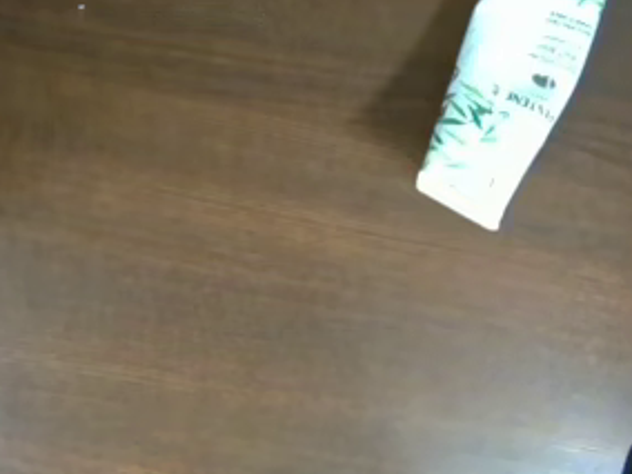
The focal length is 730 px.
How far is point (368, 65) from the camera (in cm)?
41.8
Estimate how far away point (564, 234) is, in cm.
42.8
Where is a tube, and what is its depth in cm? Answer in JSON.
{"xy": [535, 23], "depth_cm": 38.8}
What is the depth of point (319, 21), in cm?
41.6
